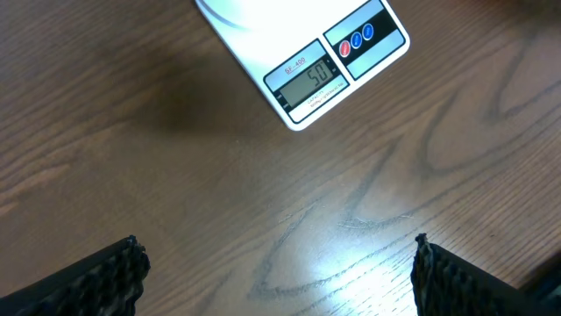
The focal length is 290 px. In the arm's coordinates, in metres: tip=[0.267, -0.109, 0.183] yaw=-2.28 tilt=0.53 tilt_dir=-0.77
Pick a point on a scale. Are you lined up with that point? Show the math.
Scale: pixel (312, 46)
Going straight down, the gripper lands at: (274, 206)
Gap right in the picture ≈ 0.034 m
Gap up in the picture ≈ 0.153 m
Picture right, in the arm's axes = (cos(yaw), sin(yaw)) = (cos(-2.28), sin(-2.28)) = (-0.651, -0.759)
Picture up, in the arm's axes = (-sin(yaw), cos(yaw)) = (0.759, -0.651)
Move = gap right * picture right + gap up * picture up = 0.034 * (-0.651, -0.759) + 0.153 * (0.759, -0.651) = (0.094, -0.125) m
New position = tip + move = (0.267, -0.109) + (0.094, -0.125) = (0.361, -0.234) m
Length of the move = sqrt(0.094^2 + (-0.125)^2) = 0.156 m
Lined up (within 0.02 m)? 0.156 >= 0.02, so no
